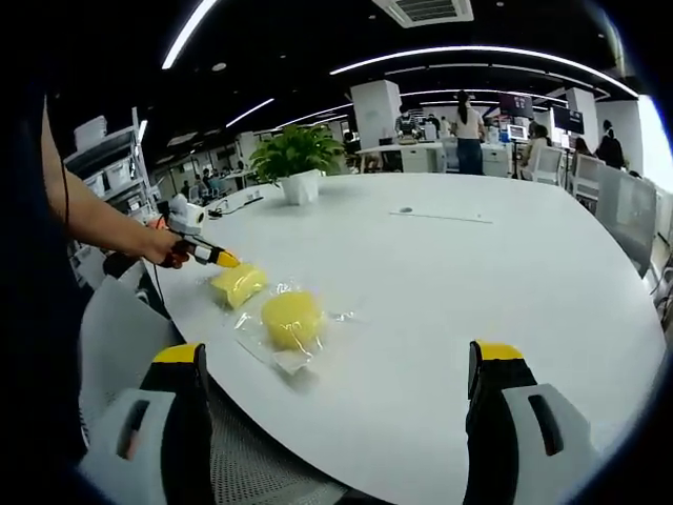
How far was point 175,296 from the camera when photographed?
424 millimetres

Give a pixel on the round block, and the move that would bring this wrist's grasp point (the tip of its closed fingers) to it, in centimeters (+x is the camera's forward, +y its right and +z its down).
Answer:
(290, 317), offset (13.1, -6.9, 2.9)

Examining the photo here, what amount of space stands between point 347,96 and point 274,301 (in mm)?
6338

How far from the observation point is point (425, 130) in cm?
446.2

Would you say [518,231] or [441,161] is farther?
[441,161]

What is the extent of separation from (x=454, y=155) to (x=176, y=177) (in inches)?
275.54

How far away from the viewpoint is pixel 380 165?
4.065 meters

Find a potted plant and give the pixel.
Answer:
(296,160)

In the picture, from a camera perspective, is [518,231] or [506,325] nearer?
[506,325]

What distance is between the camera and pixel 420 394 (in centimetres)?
17.7

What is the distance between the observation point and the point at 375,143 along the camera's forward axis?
5.108m

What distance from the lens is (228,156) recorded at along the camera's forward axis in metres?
5.599

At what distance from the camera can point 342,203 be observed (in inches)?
30.92

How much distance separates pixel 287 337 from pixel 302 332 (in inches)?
0.78

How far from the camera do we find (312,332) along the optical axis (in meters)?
0.254

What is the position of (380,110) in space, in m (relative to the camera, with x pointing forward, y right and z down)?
(4.670, 1.049, -3.401)

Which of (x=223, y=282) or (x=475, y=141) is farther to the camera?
(x=475, y=141)

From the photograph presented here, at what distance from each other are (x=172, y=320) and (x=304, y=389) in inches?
13.02

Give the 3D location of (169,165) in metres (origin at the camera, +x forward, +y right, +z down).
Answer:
(4.945, -5.082, -2.502)
